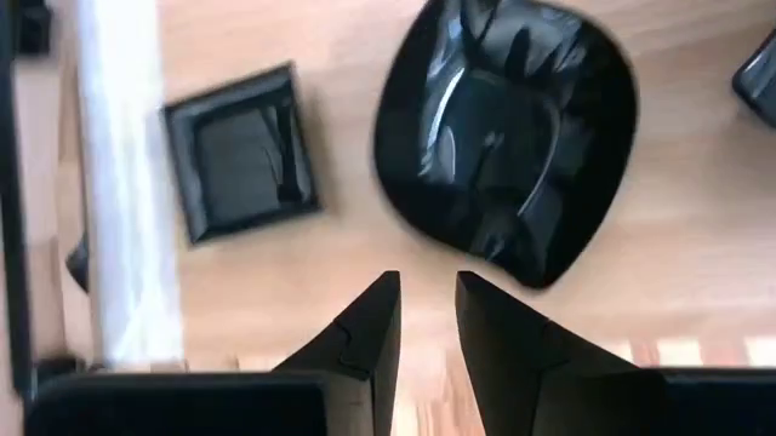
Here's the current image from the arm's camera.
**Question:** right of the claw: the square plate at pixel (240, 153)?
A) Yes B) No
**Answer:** B

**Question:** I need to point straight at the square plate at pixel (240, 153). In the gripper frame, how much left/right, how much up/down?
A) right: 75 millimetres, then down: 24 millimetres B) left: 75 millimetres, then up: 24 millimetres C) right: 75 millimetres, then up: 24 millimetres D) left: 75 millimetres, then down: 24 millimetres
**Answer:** B

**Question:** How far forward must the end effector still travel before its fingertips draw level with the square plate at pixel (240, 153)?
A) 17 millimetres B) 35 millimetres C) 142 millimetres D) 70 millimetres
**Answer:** D

